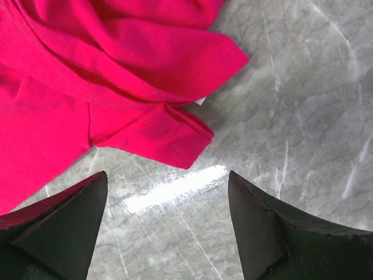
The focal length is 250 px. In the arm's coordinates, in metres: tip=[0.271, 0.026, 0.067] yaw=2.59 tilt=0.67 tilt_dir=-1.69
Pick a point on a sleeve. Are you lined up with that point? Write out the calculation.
Sleeve: at (158, 132)
Where the gripper would land, going straight down: (183, 160)
Offset right in the picture ~ -0.015 m
Offset up in the picture ~ 0.021 m
Picture right, in the arm's axes = (cos(yaw), sin(yaw)) = (cos(2.59), sin(2.59)) = (-0.852, 0.524)
Picture up, in the arm's axes = (-sin(yaw), cos(yaw)) = (-0.524, -0.852)
Move = offset right * picture right + offset up * picture up = -0.015 * (-0.852, 0.524) + 0.021 * (-0.524, -0.852) = (0.002, -0.026) m
Goal = tip + move = (0.271, 0.026) + (0.002, -0.026) = (0.273, 0.000) m
Distance to move = sqrt(0.002**2 + (-0.026)**2) = 0.026 m
Lined up (within 0.02 m)? 0.026 >= 0.02, so no
